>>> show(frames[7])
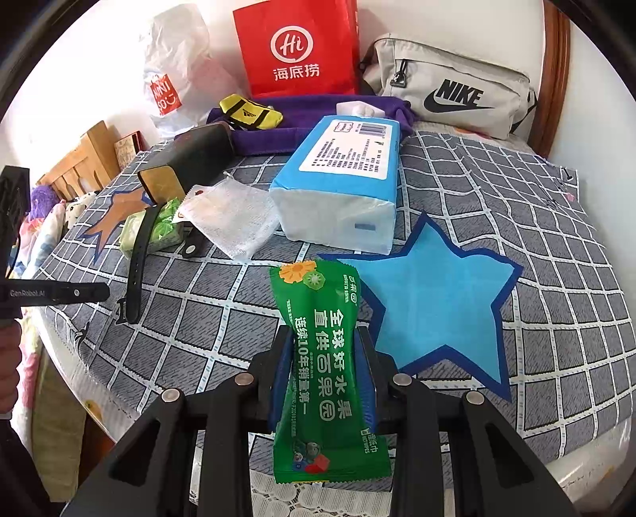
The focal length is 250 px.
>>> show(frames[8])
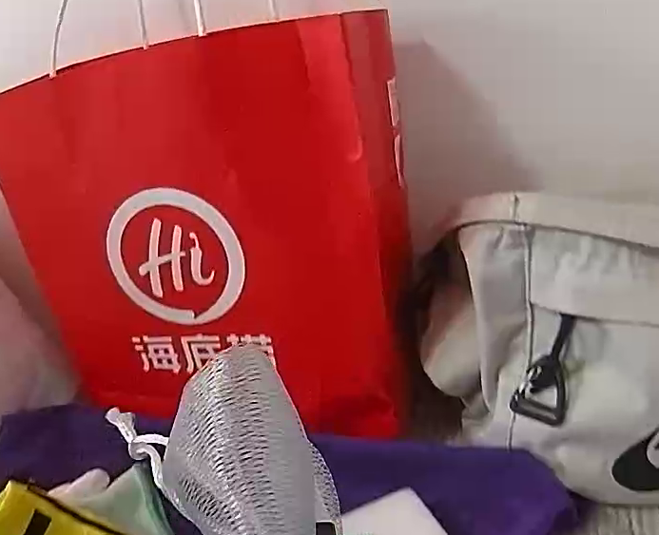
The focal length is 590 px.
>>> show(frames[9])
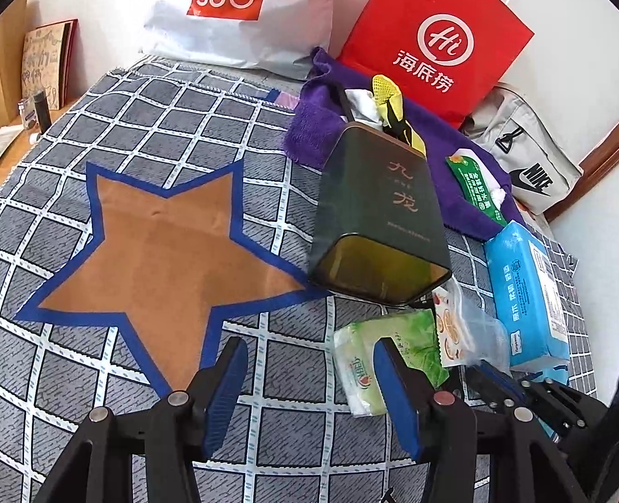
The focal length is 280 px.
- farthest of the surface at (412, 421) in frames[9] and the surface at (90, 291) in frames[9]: The surface at (90, 291) in frames[9].
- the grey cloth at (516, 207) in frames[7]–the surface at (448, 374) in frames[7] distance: 21.8 cm.
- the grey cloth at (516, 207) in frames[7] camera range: 21.0 cm.
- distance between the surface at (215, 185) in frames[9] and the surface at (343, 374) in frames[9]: 15.7 cm.
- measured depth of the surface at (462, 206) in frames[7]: 21.3 cm.
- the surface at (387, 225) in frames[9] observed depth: 15.3 cm.
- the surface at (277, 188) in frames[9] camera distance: 21.7 cm.
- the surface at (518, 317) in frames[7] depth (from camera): 13.5 cm.
